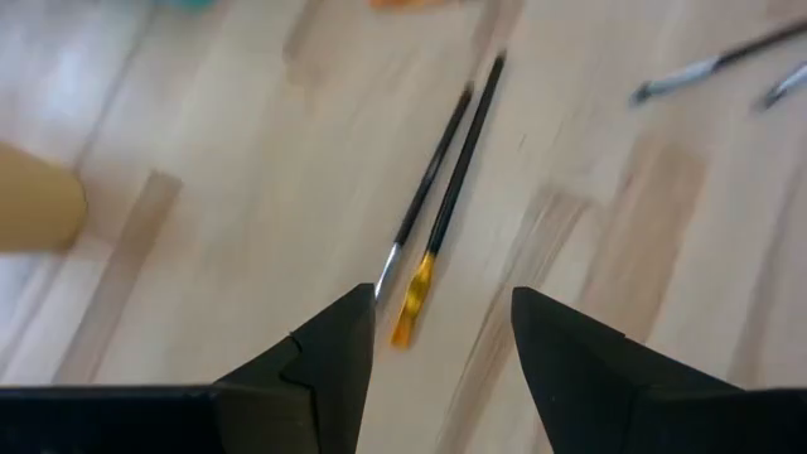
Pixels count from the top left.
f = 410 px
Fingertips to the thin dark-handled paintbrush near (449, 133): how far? About 6 inches
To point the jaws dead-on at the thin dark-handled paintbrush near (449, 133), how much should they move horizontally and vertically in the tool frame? 1 inch right and 1 inch up
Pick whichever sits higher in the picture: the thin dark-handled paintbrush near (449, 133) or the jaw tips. The thin dark-handled paintbrush near (449, 133)
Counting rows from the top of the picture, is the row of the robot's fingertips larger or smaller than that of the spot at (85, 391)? Smaller
